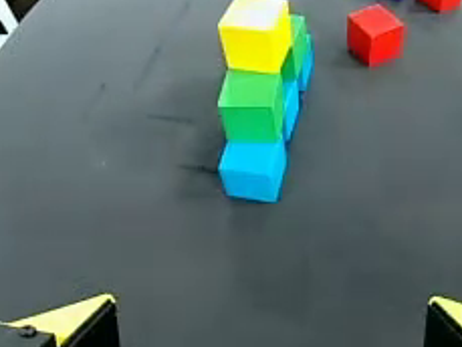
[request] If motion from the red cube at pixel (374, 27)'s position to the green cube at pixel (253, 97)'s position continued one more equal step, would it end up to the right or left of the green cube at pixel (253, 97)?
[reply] left
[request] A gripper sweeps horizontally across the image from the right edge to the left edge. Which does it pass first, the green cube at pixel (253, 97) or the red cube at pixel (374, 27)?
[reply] the red cube
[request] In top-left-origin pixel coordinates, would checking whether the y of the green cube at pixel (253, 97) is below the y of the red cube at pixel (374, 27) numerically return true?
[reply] no
